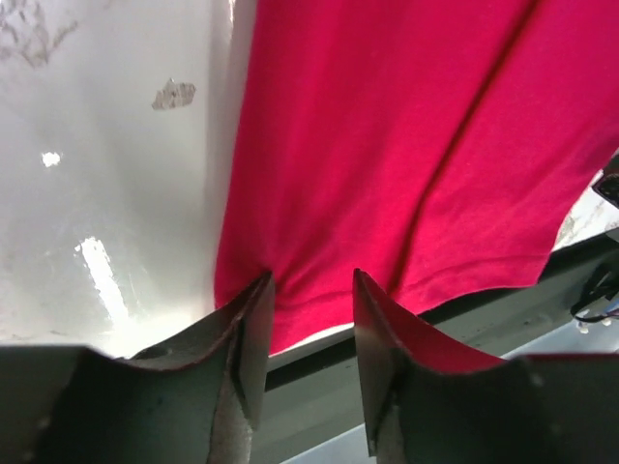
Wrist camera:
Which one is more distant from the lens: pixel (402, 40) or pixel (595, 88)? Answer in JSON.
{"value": "pixel (595, 88)"}
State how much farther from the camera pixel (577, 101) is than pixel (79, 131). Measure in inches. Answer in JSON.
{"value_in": 2.9}
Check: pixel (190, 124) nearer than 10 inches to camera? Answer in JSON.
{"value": true}
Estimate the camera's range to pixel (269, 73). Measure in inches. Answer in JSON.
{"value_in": 3.9}
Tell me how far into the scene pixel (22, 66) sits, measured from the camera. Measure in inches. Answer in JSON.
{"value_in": 3.1}
